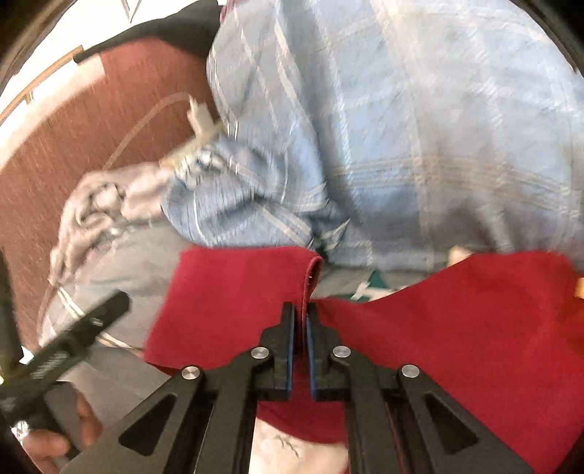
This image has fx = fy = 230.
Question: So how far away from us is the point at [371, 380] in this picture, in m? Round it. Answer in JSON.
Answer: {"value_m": 0.06}

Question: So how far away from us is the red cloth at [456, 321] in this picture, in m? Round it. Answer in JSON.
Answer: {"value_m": 0.12}

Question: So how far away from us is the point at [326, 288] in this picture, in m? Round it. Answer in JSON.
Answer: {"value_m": 0.25}

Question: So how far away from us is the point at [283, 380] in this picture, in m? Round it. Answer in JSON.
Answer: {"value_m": 0.06}

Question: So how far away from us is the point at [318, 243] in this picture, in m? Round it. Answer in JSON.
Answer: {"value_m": 0.26}

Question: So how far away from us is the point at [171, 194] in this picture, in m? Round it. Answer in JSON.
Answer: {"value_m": 0.24}

